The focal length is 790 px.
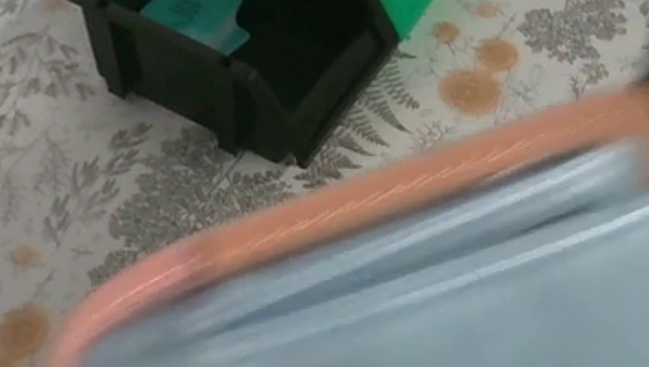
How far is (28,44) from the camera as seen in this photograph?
557 millimetres

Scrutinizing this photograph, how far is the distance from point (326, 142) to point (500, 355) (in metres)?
0.430

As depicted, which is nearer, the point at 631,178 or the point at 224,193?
the point at 631,178

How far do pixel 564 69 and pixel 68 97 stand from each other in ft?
1.106

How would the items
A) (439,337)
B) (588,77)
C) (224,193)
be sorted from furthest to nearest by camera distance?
(588,77) > (224,193) > (439,337)

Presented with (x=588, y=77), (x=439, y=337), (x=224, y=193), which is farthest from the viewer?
(x=588, y=77)

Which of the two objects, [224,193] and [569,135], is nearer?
[569,135]

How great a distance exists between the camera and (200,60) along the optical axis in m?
0.453

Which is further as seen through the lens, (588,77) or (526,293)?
(588,77)

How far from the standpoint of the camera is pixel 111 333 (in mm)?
77

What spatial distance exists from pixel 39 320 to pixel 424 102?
0.284 metres

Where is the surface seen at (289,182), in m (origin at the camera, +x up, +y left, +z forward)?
(0.000, 0.023, 0.496)

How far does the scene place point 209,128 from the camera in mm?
511

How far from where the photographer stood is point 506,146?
0.088 m

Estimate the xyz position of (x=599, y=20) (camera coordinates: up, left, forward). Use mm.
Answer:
(112, -191, 595)

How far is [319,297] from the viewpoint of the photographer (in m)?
0.083

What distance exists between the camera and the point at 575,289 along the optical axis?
0.090 meters

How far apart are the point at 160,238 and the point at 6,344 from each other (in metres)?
0.109

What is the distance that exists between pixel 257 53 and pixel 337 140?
90 mm

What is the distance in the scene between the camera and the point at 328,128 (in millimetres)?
484

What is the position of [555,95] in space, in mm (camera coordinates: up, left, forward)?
(56, -151, 551)

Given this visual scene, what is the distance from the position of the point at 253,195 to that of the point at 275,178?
0.061 feet

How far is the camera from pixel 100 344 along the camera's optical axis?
0.076 m
